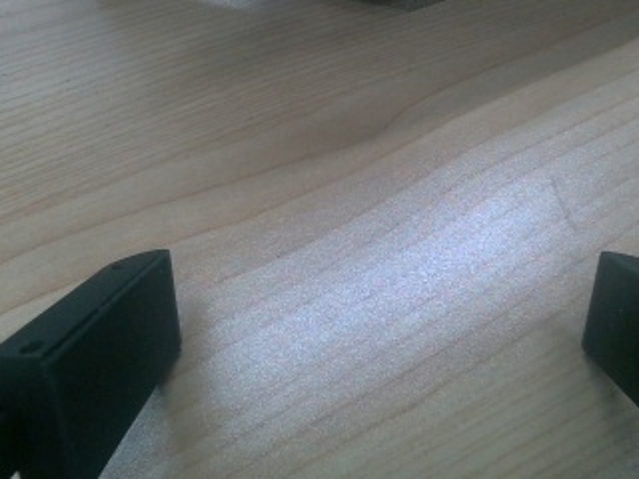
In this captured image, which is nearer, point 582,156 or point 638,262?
point 638,262

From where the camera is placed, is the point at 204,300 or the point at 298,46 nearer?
the point at 204,300

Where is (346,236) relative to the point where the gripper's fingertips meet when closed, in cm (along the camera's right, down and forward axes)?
(-0.8, -0.9, 2.0)

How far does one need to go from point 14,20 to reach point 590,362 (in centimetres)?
25.6

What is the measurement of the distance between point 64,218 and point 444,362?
0.406ft

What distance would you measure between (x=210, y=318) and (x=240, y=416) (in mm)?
28

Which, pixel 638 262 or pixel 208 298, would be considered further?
pixel 208 298

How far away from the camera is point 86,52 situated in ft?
0.585

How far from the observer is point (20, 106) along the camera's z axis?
16.6cm

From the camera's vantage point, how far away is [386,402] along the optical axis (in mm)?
112

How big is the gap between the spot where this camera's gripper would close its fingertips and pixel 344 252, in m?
0.020

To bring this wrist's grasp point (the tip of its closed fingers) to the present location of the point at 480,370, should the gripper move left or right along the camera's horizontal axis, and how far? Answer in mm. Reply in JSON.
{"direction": "right", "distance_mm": 27}

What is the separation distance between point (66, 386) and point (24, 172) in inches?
4.49

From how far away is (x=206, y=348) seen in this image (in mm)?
111

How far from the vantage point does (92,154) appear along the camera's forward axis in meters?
0.153

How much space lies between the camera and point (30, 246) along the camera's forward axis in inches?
5.40

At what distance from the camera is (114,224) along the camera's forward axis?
0.139m

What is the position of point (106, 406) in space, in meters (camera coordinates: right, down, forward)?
(-0.035, 0.028, 0.074)

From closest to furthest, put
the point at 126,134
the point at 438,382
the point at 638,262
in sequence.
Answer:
the point at 638,262
the point at 438,382
the point at 126,134

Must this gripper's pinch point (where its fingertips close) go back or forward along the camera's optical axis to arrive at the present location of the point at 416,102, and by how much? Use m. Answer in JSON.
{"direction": "forward", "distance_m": 0.043}

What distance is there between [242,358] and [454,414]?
58mm

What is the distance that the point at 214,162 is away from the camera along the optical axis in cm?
14.8

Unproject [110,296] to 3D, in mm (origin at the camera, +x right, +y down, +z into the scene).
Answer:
(-37, 10, 78)

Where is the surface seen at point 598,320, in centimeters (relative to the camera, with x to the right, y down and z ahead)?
(5.7, 1.7, 8.5)

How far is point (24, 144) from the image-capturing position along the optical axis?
15.7 centimetres

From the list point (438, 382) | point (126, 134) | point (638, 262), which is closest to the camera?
point (638, 262)
